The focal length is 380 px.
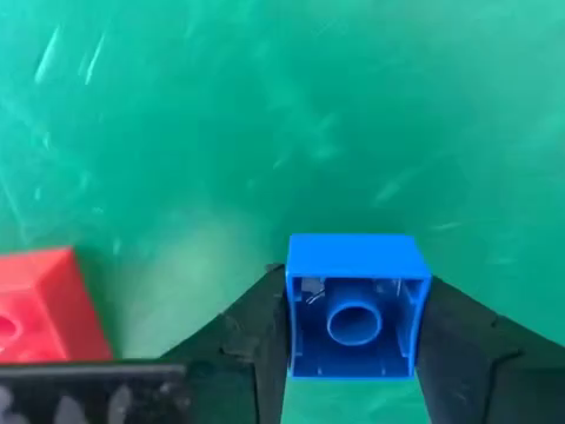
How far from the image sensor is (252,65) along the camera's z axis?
95 mm

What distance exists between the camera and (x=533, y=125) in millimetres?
102

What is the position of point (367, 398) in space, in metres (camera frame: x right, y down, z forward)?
(0.033, 0.072, 0.145)

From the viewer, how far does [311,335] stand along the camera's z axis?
0.319 ft

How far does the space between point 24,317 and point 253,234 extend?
0.201 ft

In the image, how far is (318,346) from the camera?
0.316 ft

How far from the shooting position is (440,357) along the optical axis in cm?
7.5

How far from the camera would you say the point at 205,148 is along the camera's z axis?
0.103 meters

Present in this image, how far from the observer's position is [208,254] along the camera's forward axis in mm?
115

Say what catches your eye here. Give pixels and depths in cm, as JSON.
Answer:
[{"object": "small blue block", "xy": [354, 299], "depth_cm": 8.6}, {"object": "red block", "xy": [6, 318], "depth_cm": 10.4}]

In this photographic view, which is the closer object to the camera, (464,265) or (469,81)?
(469,81)

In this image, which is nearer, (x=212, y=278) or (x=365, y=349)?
(x=365, y=349)

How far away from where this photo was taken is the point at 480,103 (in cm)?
9.9

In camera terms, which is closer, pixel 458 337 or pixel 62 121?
pixel 458 337

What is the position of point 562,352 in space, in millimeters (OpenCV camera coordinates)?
(45, 23, 57)

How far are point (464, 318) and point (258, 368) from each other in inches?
1.56

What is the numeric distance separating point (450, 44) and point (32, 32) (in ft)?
0.327
